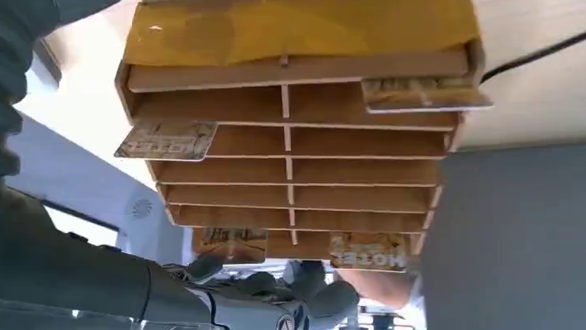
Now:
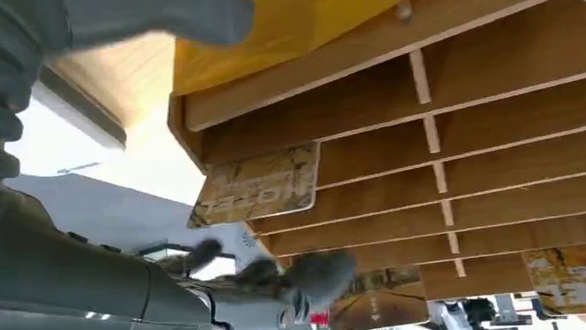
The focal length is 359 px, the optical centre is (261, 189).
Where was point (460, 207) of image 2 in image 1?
[300, 192]
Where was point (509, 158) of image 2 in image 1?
[332, 167]
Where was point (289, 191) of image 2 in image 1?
[190, 149]
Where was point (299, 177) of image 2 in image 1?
[199, 142]
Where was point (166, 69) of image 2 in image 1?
[114, 34]
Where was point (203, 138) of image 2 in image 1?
[136, 98]
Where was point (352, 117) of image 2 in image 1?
[241, 113]
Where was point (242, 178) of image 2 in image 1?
[160, 133]
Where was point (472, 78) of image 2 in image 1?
[314, 110]
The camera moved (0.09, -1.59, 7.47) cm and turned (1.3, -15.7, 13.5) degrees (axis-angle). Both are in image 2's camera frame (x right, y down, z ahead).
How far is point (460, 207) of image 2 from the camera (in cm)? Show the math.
In image 1: (300, 192)
Lens distortion: small
Without the rotation = (300, 192) rotated by (-1.3, 15.7, -13.5) degrees = (405, 179)
Parallax in x = 405 - 460 = -55 px
Pixels from centre = 405 - 261 = 144 px
Depth = (focal length · move right - pixels from centre · move ahead) / parallax = (359 · 0.09 - 144 · 7.47) / (-55) = (32.31 - 1075.68) / (-55) = -1043.37 / (-55) = 19.0 cm
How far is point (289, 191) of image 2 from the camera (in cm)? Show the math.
In image 1: (190, 149)
Lens distortion: small
Without the rotation = (190, 149) rotated by (-1.3, 15.7, -13.5) degrees = (282, 164)
Parallax in y = 164 - 191 = -27 px
Pixels from centre = 164 - 189 = -25 px
Depth = (focal length · move down - pixels from centre · move ahead) / parallax = (359 · (-1.59) - (-25) · 7.47) / (-27) = (-570.81 - (-186.75)) / (-27) = -384.06 / (-27) = 14.2 cm
